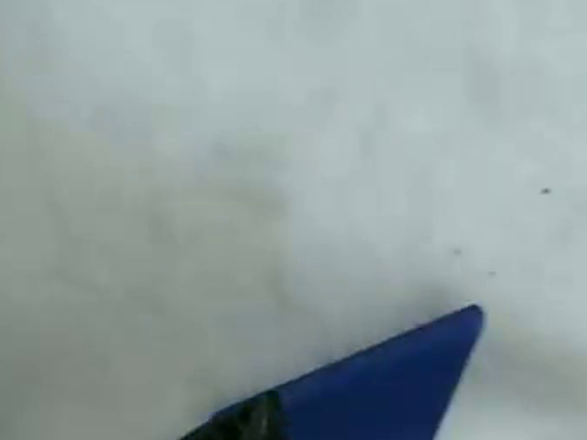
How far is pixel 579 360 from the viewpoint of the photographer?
0.398ft

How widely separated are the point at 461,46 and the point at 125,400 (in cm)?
7.8

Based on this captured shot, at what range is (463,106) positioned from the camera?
4.56 inches

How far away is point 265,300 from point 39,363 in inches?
1.59

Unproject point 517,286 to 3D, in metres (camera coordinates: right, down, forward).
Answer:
(0.035, 0.010, 0.120)

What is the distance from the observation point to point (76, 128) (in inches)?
4.89

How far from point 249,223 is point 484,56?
0.04 m

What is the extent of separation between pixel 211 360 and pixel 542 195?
0.192 ft

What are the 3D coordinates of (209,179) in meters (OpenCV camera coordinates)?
(-0.013, -0.006, 0.123)

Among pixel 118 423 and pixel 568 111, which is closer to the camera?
pixel 568 111

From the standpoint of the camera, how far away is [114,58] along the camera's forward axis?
121 millimetres

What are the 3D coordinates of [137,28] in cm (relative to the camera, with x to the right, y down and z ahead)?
(-2.2, -2.7, 12.0)

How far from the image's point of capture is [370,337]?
0.12 meters

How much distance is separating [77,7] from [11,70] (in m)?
0.01

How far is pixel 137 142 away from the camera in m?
0.12

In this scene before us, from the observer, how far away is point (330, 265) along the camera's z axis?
4.86 inches

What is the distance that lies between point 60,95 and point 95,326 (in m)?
0.04

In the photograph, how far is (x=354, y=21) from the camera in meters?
0.12

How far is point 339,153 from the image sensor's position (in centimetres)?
12.0
